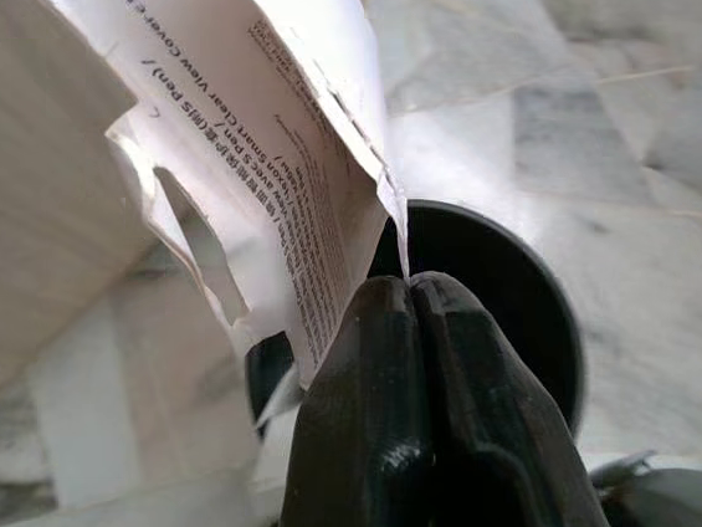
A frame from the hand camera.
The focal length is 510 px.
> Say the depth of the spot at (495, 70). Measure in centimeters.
86.1
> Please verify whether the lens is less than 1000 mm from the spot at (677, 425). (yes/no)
Yes
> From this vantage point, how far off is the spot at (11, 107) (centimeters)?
38.2
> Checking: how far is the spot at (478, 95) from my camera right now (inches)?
33.4
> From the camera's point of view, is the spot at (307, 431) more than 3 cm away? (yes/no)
Yes
